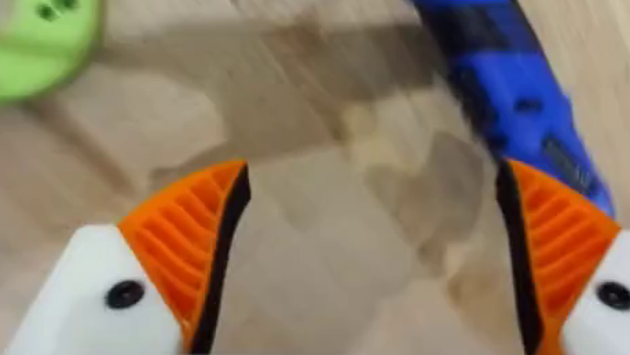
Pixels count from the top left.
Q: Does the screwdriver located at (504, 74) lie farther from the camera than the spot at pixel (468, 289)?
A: No
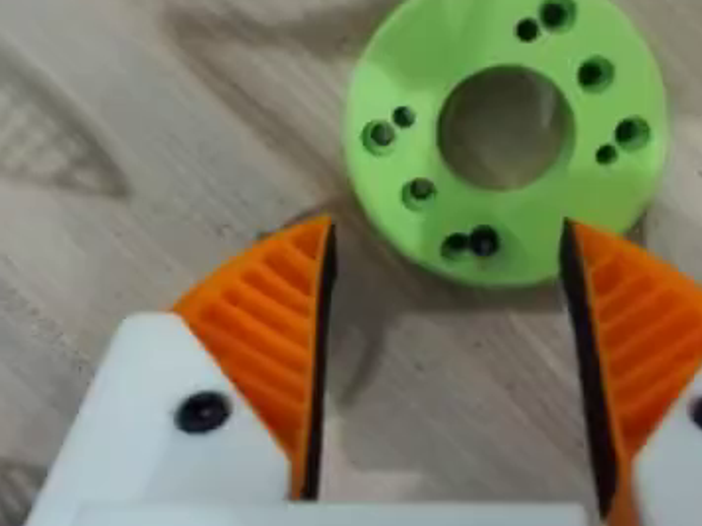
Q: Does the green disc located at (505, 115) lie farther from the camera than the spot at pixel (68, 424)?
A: No
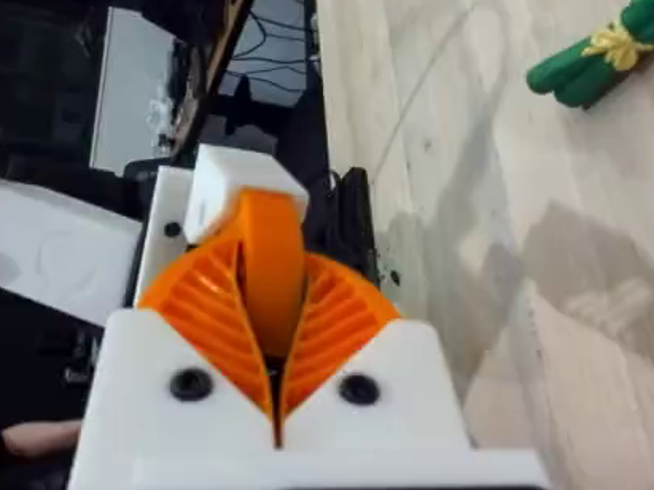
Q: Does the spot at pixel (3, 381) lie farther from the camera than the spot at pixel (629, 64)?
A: Yes
